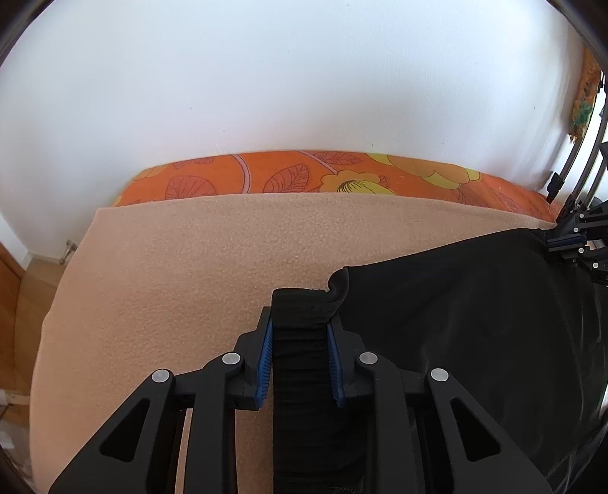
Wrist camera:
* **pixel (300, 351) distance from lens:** 10 cm
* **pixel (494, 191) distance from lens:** 22 cm
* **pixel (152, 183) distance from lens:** 25 cm
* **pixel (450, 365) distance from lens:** 10 cm
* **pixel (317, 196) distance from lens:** 20 cm
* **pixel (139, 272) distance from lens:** 16 cm
